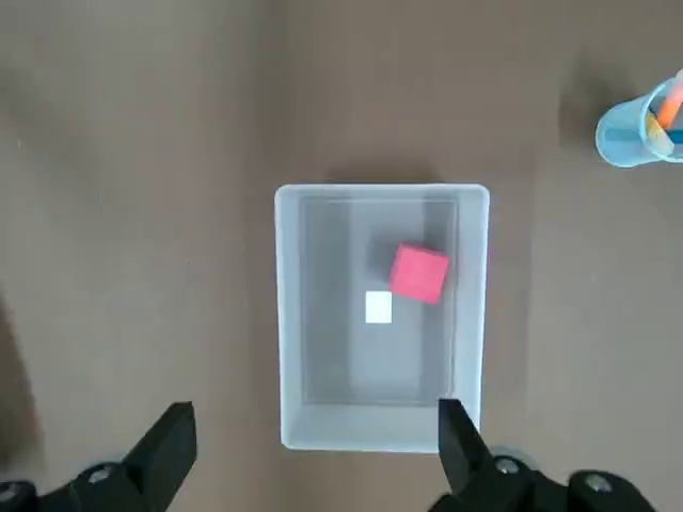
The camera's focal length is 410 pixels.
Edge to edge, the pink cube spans 6.2 cm.
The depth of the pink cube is 50.3 cm.
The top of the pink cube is 6.5 cm above the table.
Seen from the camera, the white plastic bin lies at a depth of 59.6 cm.
